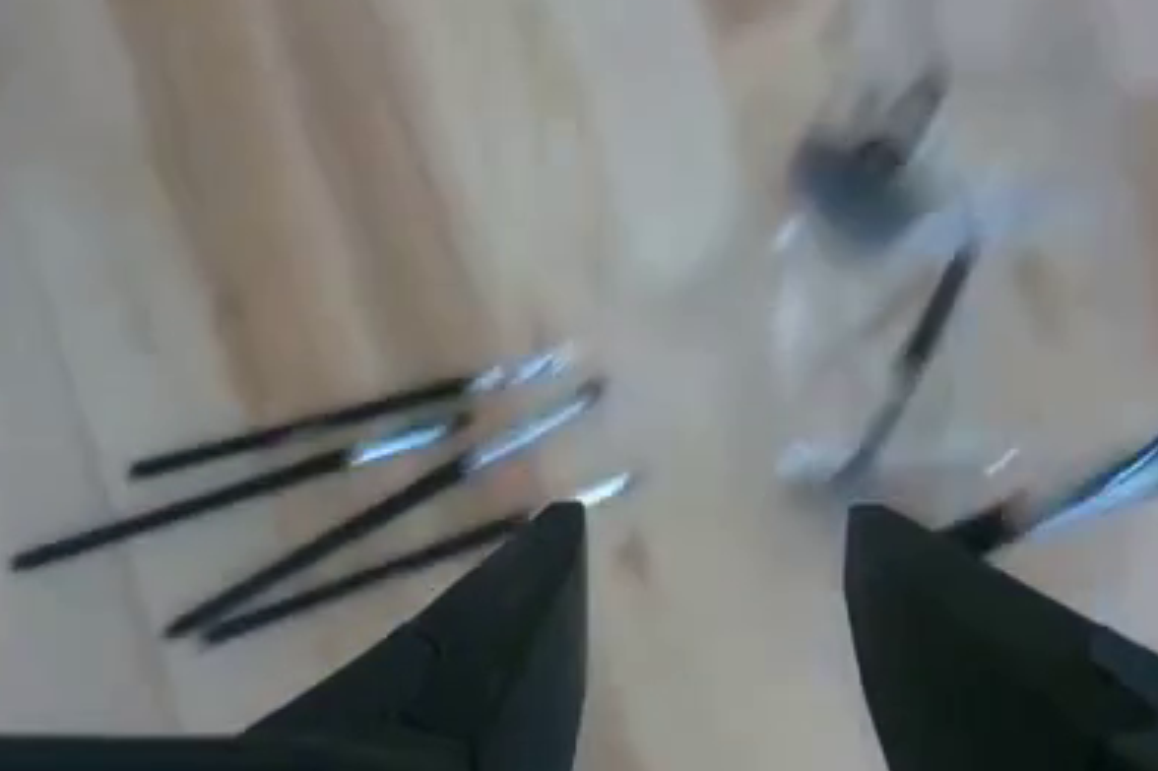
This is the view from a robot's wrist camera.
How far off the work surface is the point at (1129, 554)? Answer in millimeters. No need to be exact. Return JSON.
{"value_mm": 0}

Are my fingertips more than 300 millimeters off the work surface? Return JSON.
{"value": false}

